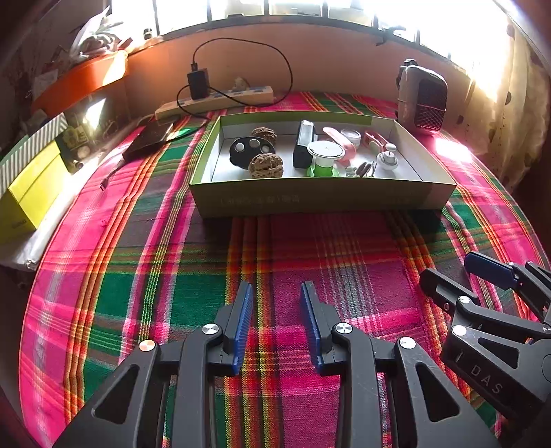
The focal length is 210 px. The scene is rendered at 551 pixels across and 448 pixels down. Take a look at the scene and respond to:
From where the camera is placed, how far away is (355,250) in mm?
146

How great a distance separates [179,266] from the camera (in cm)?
14.1

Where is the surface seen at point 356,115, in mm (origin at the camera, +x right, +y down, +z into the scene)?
(106, -155, 231)

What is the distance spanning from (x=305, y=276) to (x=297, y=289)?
11mm

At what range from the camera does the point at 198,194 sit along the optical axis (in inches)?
5.74

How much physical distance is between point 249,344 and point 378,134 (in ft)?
0.893

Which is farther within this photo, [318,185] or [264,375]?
[318,185]

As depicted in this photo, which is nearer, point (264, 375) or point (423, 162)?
point (264, 375)

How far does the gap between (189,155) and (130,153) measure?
0.366 feet

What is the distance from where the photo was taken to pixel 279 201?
6.12 inches

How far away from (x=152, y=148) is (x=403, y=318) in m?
0.349

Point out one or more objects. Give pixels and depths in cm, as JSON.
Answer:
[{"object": "black round palette", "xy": [251, 150], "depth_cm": 19.7}, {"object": "strip", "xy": [214, 102], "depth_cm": 35.2}]

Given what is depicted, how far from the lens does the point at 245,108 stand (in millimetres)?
353

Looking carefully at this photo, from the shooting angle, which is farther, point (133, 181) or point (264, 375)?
point (133, 181)

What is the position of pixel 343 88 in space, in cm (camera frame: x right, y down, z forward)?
(17.9, -38.5, 44.4)

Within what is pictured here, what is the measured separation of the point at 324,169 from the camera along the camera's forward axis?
179 mm

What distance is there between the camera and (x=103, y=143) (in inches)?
13.02

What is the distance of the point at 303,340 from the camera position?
0.109 meters
